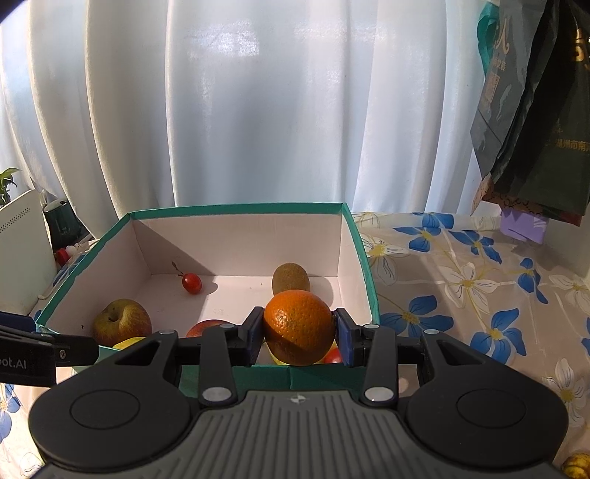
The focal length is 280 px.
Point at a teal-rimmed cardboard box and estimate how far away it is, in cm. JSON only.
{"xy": [236, 210], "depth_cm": 31.4}
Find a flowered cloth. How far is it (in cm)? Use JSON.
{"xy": [461, 295], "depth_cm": 32.1}
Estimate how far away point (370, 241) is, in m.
0.420
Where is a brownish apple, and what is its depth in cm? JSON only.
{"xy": [122, 322], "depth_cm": 22.5}
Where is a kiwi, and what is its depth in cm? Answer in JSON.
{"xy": [291, 278], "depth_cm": 31.0}
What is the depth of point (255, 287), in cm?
35.0
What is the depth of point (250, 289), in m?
0.346
